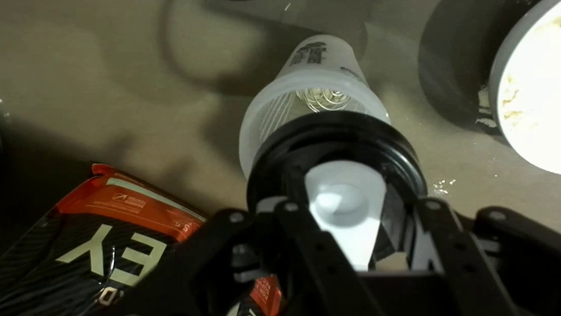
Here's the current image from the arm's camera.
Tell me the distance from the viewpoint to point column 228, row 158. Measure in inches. 17.6 in
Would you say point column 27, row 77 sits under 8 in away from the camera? no
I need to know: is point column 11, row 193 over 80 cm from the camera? no
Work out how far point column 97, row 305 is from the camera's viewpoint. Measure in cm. 33.1 cm
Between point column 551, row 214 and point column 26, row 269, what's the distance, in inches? 21.1 in
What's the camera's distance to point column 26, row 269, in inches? 12.8 in
